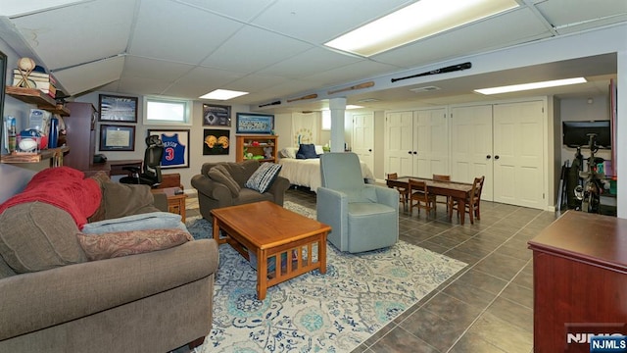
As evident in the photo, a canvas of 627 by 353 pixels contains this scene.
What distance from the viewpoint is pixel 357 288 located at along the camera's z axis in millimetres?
2369

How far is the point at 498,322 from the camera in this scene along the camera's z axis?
1954 mm

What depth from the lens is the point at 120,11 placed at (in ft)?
6.15

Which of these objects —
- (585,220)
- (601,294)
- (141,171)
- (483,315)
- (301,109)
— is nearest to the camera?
(601,294)

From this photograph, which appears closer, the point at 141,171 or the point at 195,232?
the point at 195,232

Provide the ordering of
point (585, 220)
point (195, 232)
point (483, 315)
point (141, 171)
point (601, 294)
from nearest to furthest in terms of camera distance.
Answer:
point (601, 294), point (585, 220), point (483, 315), point (195, 232), point (141, 171)

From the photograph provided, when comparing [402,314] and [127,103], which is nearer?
[402,314]

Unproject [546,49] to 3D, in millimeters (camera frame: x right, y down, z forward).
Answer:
(2129, -1161, 2562)

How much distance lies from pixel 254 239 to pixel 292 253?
54 cm

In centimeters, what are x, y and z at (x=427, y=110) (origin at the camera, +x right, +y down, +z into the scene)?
(280, -162, 687)

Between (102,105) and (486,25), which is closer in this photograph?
(486,25)

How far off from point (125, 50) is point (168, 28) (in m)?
0.86

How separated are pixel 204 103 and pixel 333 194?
4698 millimetres

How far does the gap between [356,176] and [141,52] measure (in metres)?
2.80

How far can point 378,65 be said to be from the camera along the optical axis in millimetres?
3408

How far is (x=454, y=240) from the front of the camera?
3557 mm

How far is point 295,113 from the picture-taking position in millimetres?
8242

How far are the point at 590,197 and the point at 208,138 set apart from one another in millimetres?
6856

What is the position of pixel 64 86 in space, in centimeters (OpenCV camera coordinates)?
(-281, -101, 316)

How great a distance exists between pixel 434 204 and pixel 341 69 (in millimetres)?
2802

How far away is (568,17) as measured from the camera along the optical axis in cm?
207

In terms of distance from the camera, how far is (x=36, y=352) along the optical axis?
3.97ft

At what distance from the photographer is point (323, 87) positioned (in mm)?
4883
